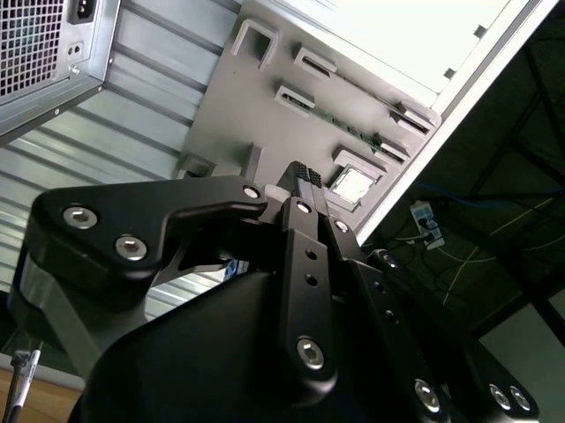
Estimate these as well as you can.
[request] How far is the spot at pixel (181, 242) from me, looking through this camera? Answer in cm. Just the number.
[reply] 9.5
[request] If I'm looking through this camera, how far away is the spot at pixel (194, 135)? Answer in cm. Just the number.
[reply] 36.5
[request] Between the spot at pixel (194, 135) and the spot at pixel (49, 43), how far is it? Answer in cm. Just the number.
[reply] 14.3
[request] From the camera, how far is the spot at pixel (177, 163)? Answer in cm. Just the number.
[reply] 38.6
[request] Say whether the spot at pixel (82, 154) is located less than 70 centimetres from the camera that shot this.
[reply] Yes
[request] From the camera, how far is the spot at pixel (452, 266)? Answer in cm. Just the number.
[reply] 153.3
